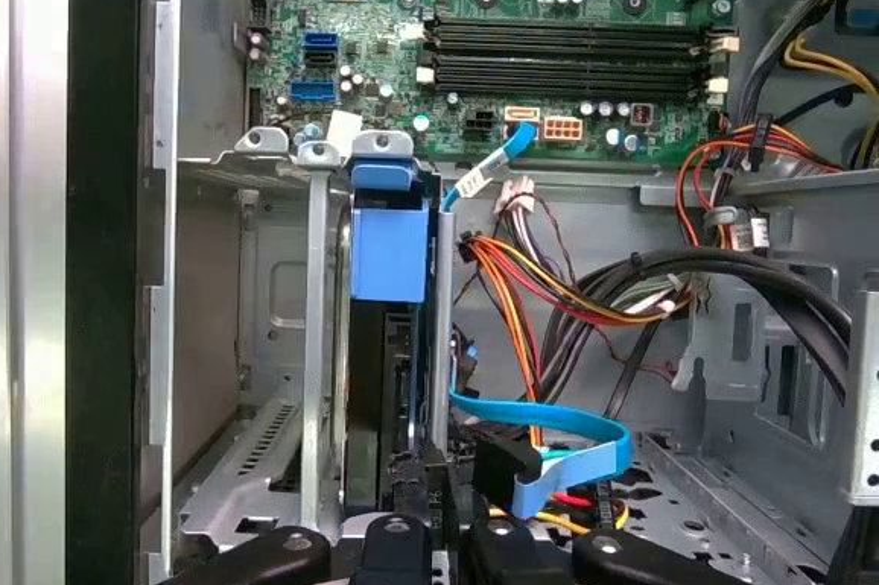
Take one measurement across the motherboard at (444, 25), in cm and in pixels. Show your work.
Physical size ≈ 25.0 cm
Endpoints: (248, 25), (733, 25)
Apparent size = 733 − 248 = 485 px
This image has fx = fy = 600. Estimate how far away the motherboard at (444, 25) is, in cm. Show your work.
Distance = focal length × physical size ÷ apparent size = 600 × 25.0 ÷ 485 = 30.9 cm
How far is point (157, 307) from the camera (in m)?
0.167
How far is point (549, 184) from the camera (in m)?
0.324
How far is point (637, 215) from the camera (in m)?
0.325
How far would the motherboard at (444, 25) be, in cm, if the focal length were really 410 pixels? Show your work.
Distance = focal length × physical size ÷ apparent size = 410 × 25.0 ÷ 485 = 21.1 cm
